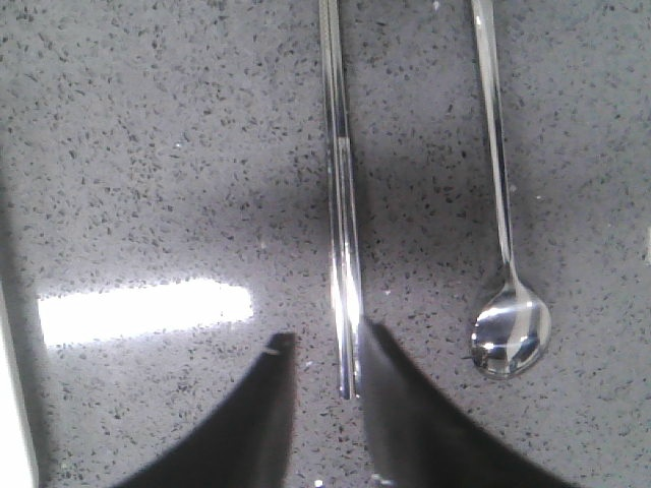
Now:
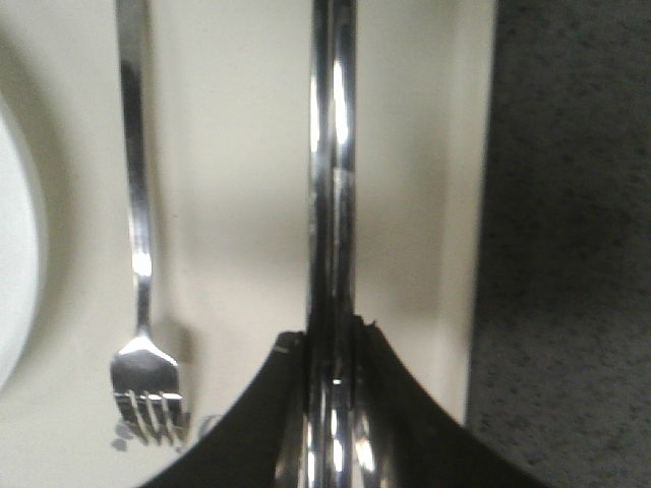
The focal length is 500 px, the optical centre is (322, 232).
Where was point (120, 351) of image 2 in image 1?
out of view
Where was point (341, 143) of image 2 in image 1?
moved
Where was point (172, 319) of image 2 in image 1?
out of view
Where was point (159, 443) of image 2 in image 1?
out of view
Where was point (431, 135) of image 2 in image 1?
out of view
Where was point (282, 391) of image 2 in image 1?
on the gripper
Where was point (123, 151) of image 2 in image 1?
out of view
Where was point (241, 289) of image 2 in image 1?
out of view
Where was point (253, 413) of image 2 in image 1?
on the gripper
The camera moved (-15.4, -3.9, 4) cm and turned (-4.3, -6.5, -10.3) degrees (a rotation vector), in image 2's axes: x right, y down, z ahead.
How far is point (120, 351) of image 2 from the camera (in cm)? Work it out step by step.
In image 1: out of view, so can't triangulate
Estimated depth ≈ 18.6 cm
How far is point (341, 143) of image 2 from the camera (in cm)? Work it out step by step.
In image 1: it moved, so can't triangulate
Estimated depth ≈ 11.1 cm
